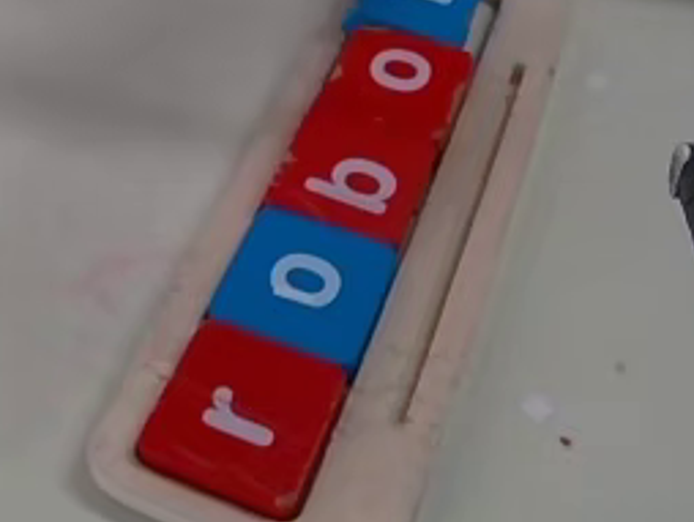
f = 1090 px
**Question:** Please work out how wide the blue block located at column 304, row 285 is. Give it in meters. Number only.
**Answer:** 0.031

